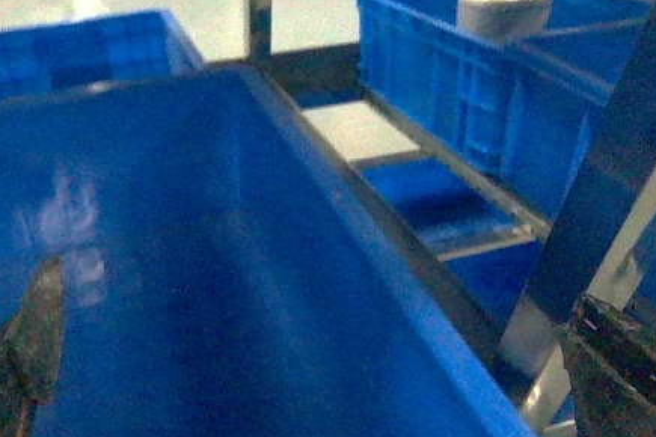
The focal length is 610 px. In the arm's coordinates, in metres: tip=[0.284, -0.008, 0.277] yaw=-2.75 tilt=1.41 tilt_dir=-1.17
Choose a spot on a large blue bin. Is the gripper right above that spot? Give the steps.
Large blue bin: pixel (264, 380)
Spot straight below the gripper: below the image
Error right in the image ≈ -0.010 m
Error up in the image ≈ 0.214 m
Image right, in the arm's axes = (cos(yaw), sin(yaw)) = (cos(-2.75), sin(-2.75)) = (-0.924, -0.382)
Image up, in the arm's axes = (-sin(yaw), cos(yaw)) = (0.382, -0.924)
Move = error right × image right + error up × image up = -0.010 × (-0.924, -0.382) + 0.214 × (0.382, -0.924) = (0.091, -0.194) m
Goal = tip + move = (0.284, -0.008) + (0.091, -0.194) = (0.375, -0.202) m
Length of the move = √(0.091² + (-0.194)²) = 0.214 m
Lined up (within 0.02 m)? 0.214 ≥ 0.02, so no
